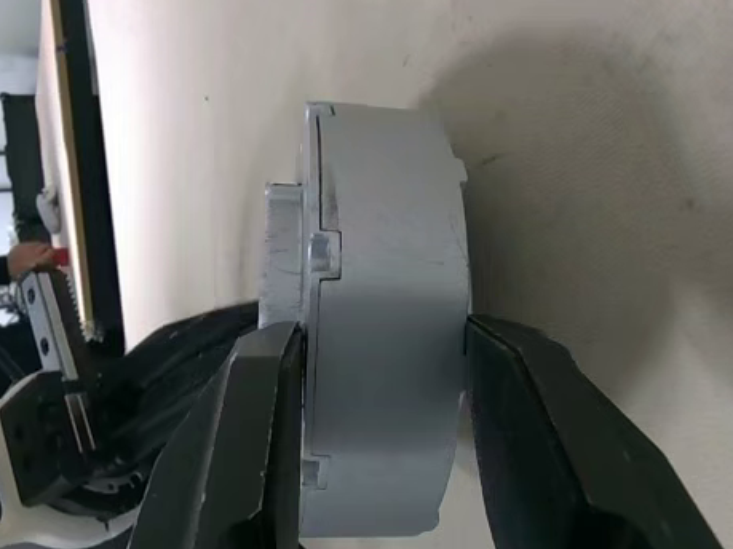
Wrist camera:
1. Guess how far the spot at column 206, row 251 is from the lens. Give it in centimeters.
33.8 centimeters
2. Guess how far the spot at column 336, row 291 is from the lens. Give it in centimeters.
9.4 centimeters
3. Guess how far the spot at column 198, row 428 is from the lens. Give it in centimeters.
7.0 centimeters
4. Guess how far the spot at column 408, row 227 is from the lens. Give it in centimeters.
9.9 centimeters
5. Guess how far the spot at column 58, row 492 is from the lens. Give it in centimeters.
17.3 centimeters
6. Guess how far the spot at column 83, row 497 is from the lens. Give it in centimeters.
18.2 centimeters
